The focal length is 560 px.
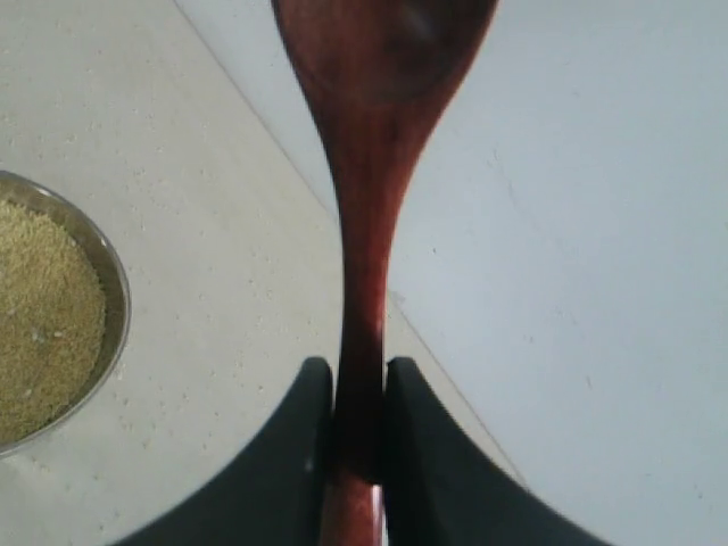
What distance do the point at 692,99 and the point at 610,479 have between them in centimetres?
28.5

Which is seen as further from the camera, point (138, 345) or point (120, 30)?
point (120, 30)

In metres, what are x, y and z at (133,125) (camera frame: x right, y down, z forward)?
(-0.167, -0.090, 0.413)

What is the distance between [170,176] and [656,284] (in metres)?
0.339

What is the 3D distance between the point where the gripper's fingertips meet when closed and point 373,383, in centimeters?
2.0

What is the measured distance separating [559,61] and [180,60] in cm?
30.6

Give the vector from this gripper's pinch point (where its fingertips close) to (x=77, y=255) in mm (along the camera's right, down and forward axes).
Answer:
(-144, -29, 166)

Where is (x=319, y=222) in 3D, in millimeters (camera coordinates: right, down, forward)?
(-37, -23, 482)

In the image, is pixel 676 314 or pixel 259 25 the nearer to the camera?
pixel 676 314

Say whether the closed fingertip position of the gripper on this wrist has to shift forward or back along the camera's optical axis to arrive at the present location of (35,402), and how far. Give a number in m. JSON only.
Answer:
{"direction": "forward", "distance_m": 0.130}

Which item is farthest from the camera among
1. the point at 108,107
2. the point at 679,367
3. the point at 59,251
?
the point at 108,107

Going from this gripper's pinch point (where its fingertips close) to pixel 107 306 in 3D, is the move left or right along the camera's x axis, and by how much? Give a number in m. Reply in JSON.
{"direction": "left", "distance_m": 0.128}

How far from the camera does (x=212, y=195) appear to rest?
424 millimetres

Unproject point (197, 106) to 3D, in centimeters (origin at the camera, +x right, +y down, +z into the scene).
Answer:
(-13.5, -11.7, 46.1)

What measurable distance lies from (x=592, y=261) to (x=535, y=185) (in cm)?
6.3

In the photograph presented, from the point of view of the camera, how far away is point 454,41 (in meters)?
0.100

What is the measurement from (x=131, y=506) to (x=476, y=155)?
30.1 centimetres

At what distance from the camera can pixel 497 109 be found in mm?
376

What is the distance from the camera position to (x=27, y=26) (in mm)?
399

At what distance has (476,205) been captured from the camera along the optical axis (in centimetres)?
41.0

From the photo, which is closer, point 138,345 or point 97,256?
point 97,256

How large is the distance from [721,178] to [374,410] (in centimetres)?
30.4

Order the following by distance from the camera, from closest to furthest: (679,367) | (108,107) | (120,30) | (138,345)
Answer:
(138,345), (679,367), (108,107), (120,30)

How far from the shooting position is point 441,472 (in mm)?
76

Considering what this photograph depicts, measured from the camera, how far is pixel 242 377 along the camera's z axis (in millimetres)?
368

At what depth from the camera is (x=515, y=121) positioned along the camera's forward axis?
372 millimetres

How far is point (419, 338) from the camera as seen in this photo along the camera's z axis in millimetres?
488
